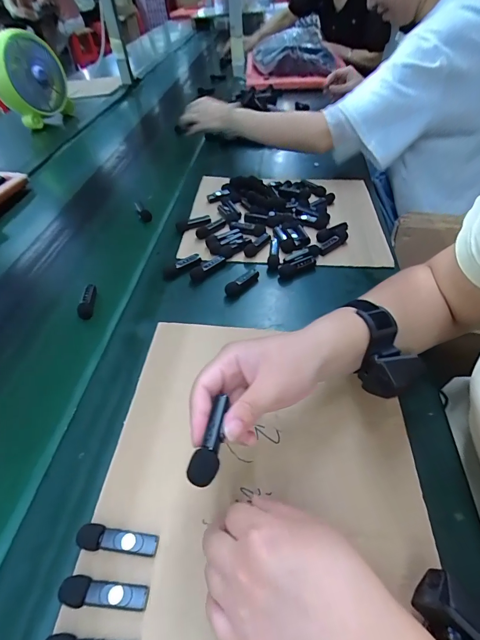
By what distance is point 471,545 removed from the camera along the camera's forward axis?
0.937 feet

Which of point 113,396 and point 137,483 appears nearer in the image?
point 137,483

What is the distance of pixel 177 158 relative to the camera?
3.172 feet

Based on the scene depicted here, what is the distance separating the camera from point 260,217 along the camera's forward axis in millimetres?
605

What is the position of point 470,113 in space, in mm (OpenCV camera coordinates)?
(455, -409, 673)

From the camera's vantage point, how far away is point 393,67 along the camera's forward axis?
0.61 meters

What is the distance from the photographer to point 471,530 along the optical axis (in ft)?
0.96

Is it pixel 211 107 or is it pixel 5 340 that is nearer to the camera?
pixel 5 340

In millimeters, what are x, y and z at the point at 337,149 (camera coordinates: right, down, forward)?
(201, -352, 704)

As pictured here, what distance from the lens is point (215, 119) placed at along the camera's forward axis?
2.498 ft

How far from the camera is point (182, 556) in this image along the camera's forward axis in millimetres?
280

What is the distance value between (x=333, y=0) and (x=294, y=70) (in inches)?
15.60

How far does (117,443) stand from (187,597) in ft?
0.49

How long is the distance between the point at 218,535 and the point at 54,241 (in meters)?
0.60

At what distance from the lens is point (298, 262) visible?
1.719ft

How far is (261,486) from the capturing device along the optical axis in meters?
0.32

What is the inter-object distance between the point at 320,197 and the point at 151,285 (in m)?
0.37

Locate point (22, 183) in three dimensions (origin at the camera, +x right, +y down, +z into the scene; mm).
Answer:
(-496, -310, 773)

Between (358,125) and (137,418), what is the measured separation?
0.65 metres

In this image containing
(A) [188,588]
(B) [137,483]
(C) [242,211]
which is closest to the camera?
(A) [188,588]

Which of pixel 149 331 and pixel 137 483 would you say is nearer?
pixel 137 483

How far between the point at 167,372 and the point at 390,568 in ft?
0.95

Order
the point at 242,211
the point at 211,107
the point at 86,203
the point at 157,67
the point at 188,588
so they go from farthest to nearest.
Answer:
the point at 157,67, the point at 86,203, the point at 211,107, the point at 242,211, the point at 188,588
